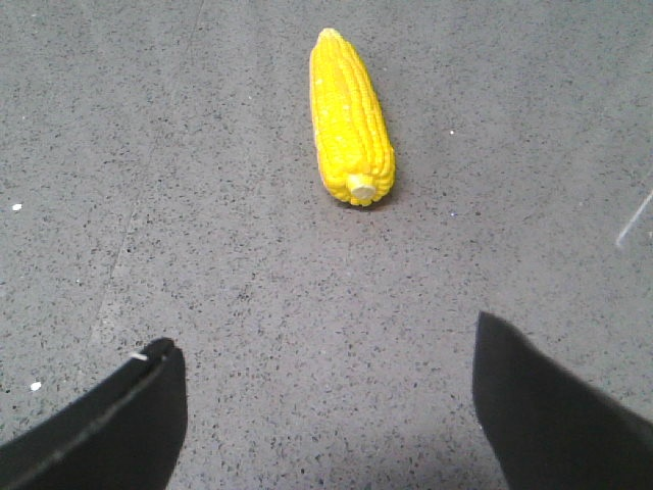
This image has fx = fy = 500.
Input: Is the gripper to the left of the corn in the image? Answer yes or no.
Output: yes
Input: Give the up/down error between the gripper's forward axis and the corn, measured in the wrist camera view. Answer in a sentence.
Output: The vertical component of the corn's offset from the gripper axis, in the wrist image, is 0.012 m up.
Input: how far in front of the tool tip is the corn, along the approach
Answer in a sentence.
Output: Counting only the direction the gripper points, the corn is ahead of the jaw tips by 0.221 m.
